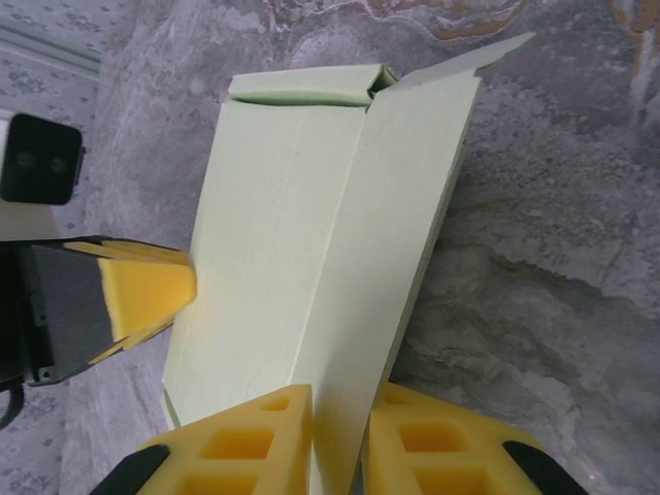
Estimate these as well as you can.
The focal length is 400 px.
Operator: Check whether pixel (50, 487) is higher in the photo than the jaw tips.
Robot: no
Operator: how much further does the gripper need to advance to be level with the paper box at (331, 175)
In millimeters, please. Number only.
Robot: 35
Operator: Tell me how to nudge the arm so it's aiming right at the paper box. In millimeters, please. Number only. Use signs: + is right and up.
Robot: -1, +44
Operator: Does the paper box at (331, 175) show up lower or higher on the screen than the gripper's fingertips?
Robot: higher
